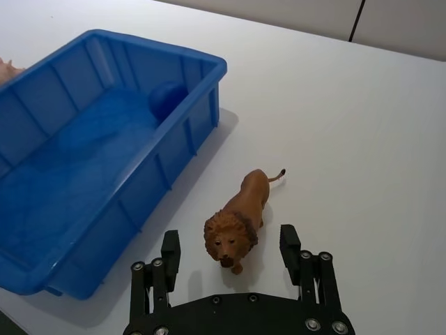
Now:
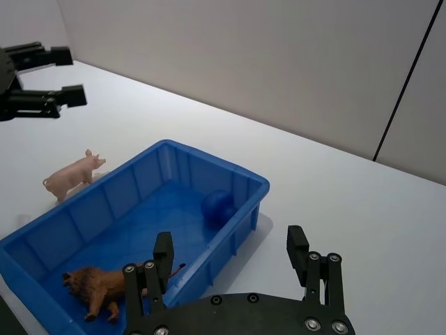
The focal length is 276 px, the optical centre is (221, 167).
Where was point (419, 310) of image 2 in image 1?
[399, 182]
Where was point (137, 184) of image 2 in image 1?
[67, 90]
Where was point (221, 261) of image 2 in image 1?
[179, 160]
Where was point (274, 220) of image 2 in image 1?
[238, 113]
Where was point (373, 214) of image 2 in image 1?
[350, 95]
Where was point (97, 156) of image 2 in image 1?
[9, 63]
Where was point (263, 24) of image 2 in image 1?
out of view
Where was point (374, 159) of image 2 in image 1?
[350, 40]
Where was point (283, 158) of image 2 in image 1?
[246, 49]
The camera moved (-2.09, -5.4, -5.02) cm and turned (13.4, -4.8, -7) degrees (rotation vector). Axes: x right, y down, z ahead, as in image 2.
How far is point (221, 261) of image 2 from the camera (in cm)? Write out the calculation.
Match in image 1: (179, 160)
Lens distortion: small
Without the rotation = (179, 160) rotated by (-13.4, 4.8, 7) degrees = (199, 221)
Shift in y = 221 - 261 = -40 px
Pixels from centre = 221 - 167 = 54 px
Depth = (focal length · move down - pixels from centre · move ahead) / shift = (276 · (-5.4) - 54 · (-5.02)) / (-40) = (-1490.4 - (-271.08)) / (-40) = -1219.32 / (-40) = 30.5 cm
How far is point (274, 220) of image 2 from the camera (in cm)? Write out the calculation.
Match in image 1: (238, 113)
Lens distortion: small
Without the rotation = (238, 113) rotated by (-13.4, 4.8, 7) degrees = (263, 182)
Shift in y = 182 - 220 = -38 px
Pixels from centre = 182 - 167 = 15 px
Depth = (focal length · move down - pixels from centre · move ahead) / shift = (276 · (-5.4) - 15 · (-5.02)) / (-38) = (-1490.4 - (-75.3)) / (-38) = -1415.1 / (-38) = 37.2 cm
